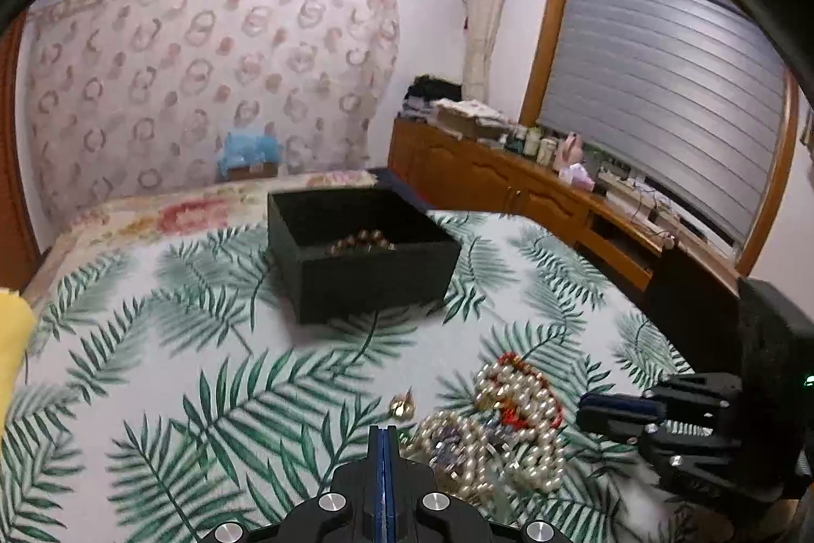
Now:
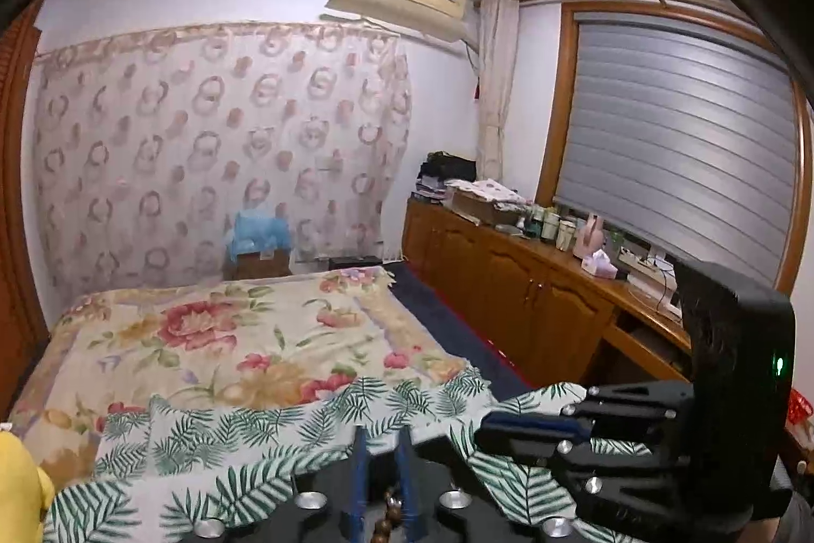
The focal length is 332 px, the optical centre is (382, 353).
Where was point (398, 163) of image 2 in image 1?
[385, 85]
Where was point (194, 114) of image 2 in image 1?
[187, 45]
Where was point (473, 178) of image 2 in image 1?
[458, 99]
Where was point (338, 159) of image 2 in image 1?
[326, 81]
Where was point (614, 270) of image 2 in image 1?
[591, 182]
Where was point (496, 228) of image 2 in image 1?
[477, 142]
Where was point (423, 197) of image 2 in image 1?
[409, 116]
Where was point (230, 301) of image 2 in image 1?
[222, 198]
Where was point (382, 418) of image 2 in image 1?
hidden
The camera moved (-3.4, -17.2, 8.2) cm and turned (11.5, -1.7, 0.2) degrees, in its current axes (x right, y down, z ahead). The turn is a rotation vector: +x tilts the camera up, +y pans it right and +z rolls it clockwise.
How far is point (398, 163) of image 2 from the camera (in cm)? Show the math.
Same point in image 1: (385, 85)
Lens distortion: too large to triangulate
Depth ≈ 188.1 cm
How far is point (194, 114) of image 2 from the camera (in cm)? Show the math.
Same point in image 1: (187, 45)
Lens distortion: too large to triangulate
Depth ≈ 119.6 cm
